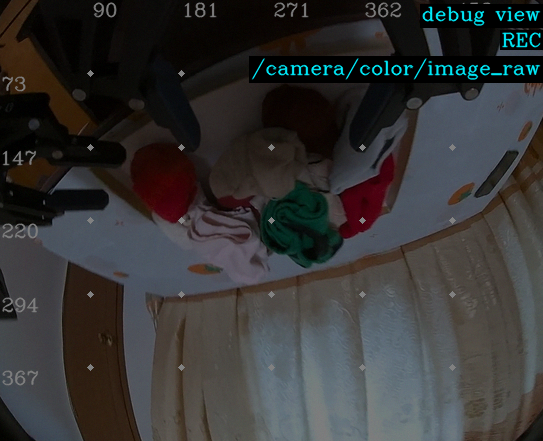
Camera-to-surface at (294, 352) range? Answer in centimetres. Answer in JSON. {"answer_cm": 51.5}
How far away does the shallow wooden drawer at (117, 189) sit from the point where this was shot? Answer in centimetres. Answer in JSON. {"answer_cm": 19.6}
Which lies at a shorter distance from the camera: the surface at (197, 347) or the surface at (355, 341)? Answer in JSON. {"answer": "surface at (355, 341)"}
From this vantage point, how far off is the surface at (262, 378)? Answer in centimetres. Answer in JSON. {"answer_cm": 50.1}
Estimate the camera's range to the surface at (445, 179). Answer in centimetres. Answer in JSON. {"answer_cm": 30.3}
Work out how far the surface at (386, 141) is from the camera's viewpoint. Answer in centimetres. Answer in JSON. {"answer_cm": 13.7}
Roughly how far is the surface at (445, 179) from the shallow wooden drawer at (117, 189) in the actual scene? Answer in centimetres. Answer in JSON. {"answer_cm": 48.7}
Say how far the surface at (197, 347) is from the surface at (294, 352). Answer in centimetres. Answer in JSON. {"answer_cm": 30.3}
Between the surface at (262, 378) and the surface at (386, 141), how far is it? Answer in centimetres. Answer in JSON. {"answer_cm": 62.0}
